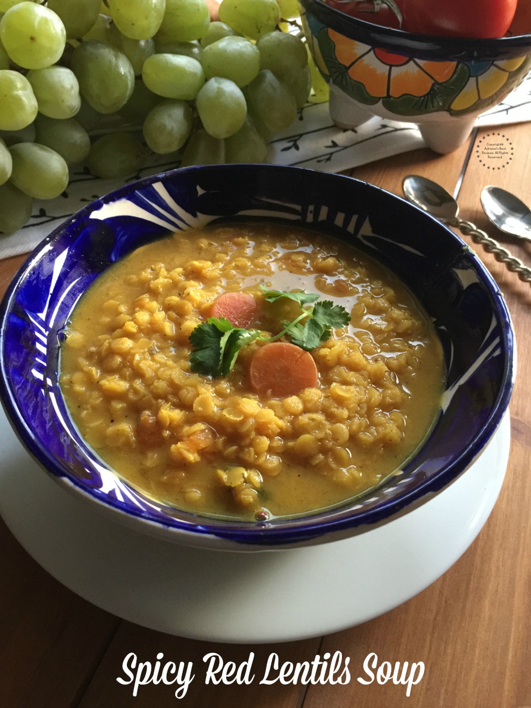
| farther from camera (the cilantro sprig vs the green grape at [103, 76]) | the green grape |
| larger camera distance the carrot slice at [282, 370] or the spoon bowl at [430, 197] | the spoon bowl |
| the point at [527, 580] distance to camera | 34.7 cm |
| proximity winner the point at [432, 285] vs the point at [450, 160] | the point at [432, 285] |
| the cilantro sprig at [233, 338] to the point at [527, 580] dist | 14.0 cm |
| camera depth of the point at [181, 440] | 34.7 cm |
